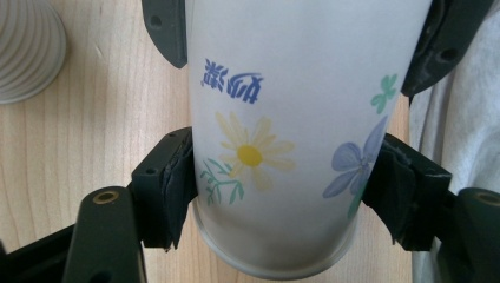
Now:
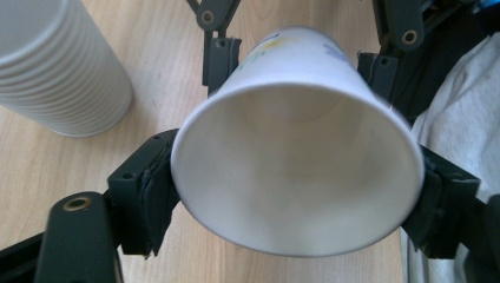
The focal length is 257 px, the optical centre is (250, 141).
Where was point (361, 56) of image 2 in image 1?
moved
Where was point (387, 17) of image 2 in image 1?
moved
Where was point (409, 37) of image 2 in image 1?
moved
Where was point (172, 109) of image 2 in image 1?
[125, 55]
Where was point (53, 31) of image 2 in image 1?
out of view
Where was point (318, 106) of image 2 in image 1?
hidden
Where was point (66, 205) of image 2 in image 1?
on the gripper
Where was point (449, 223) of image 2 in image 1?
on the gripper
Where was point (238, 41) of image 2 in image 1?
moved
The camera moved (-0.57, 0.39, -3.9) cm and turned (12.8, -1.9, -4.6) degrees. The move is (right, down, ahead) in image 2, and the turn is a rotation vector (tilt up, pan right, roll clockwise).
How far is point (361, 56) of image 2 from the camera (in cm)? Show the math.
In image 1: it moved, so can't triangulate
Depth ≈ 9.3 cm
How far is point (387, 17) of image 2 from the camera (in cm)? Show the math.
In image 1: it moved, so can't triangulate
Depth ≈ 8.1 cm
